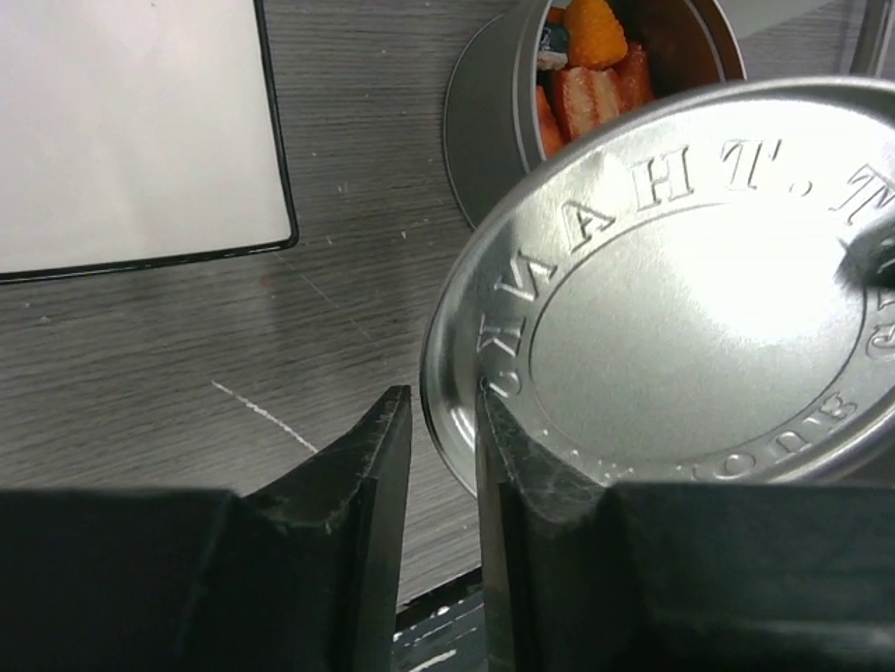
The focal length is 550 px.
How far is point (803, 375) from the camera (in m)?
0.16
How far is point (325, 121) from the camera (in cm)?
22.5
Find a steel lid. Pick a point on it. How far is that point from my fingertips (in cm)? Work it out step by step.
Where the fingertips would meet: at (439, 400), depth ≈ 14.9 cm
Steel lid: at (660, 304), depth ≈ 14.1 cm
Forward = object depth − fingertip depth = 14.1 − 14.9 = -0.8 cm
Right of the fingertips ≈ 5.7 cm
Down from the fingertips ≈ -2.6 cm
Straight-line distance = √(forward² + right² + down²) = √((-0.8)² + 5.7² + (-2.6)²) = 6.3 cm
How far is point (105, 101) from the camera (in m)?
0.17
